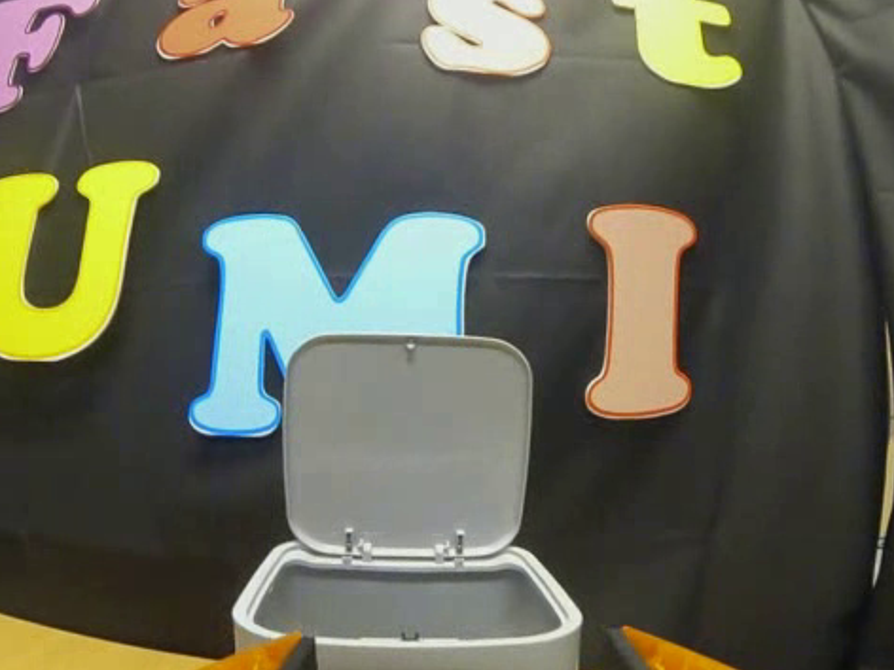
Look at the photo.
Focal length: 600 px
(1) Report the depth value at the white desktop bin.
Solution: Roughly 18.7 inches.
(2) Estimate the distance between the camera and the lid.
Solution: The depth is 18.1 inches.
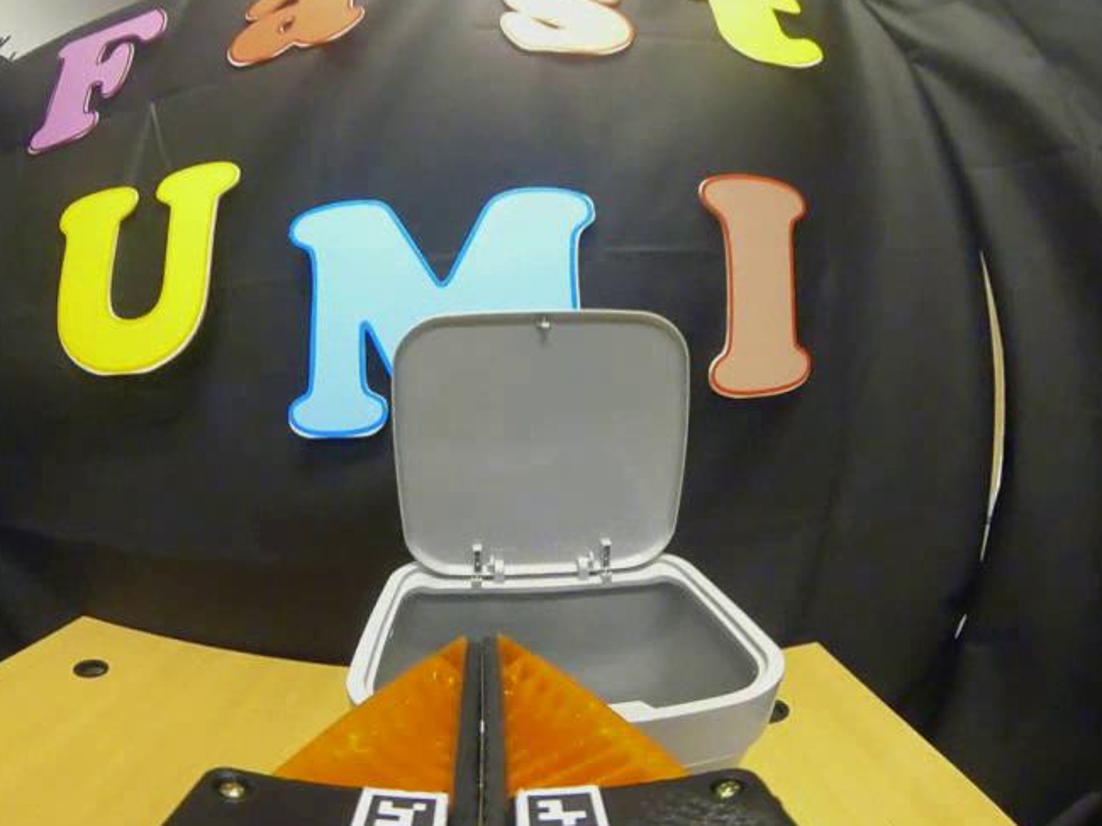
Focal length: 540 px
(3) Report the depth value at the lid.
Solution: Roughly 13.4 inches.
